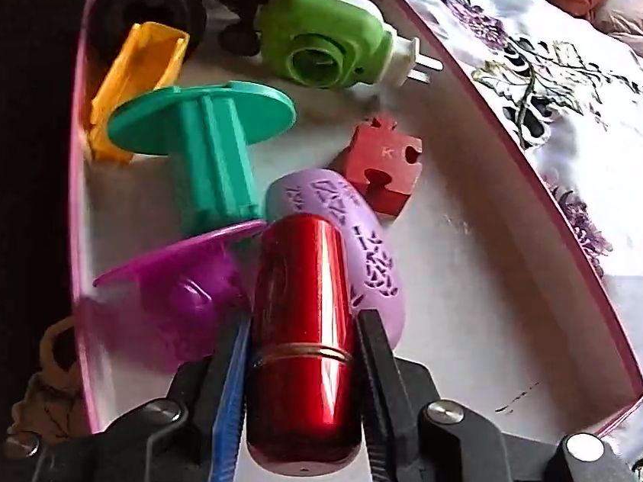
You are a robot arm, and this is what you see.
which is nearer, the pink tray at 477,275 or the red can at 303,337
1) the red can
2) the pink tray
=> 1)
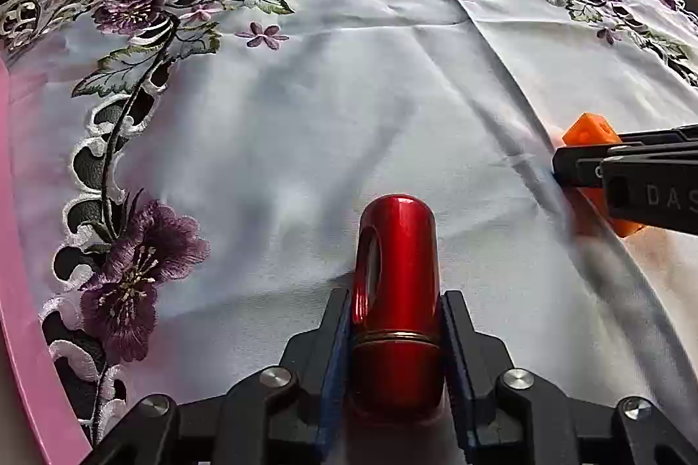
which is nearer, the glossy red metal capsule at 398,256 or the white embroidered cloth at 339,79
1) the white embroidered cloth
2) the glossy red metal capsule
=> 2)
